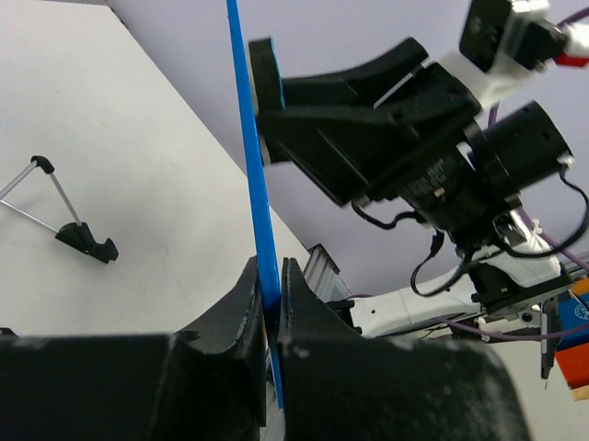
Q: I need to know: is point (x=129, y=193) over 1 m from the camera? Write 1 for yes and 0 for no.
A: 0
Q: Depth-wise, point (x=264, y=289) or point (x=351, y=240): which comes first?
A: Point (x=264, y=289)
Q: How much distance separates the camera from point (x=542, y=19), in m?
A: ~0.195 m
